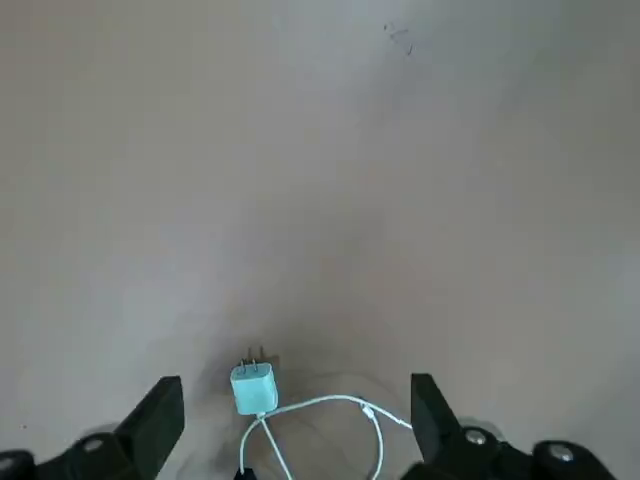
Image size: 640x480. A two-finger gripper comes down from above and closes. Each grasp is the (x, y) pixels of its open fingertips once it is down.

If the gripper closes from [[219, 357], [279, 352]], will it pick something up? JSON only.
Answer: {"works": false, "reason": "misses"}

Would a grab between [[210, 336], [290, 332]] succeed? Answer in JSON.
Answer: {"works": false, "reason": "misses"}

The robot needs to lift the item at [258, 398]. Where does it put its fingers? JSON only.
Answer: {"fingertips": [[228, 386], [285, 378]]}

